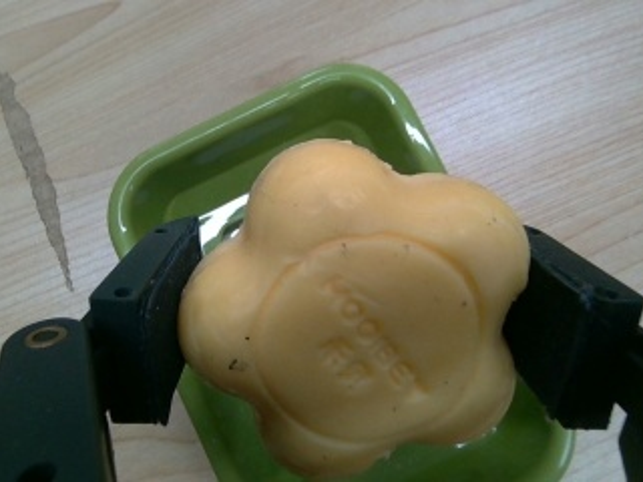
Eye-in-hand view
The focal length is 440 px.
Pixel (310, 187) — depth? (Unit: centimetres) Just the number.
6.6
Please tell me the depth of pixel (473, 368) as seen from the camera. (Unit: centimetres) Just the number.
7.0
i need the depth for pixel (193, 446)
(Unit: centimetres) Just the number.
14.8
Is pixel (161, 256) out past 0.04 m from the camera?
Yes.
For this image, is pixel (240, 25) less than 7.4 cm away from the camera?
No.
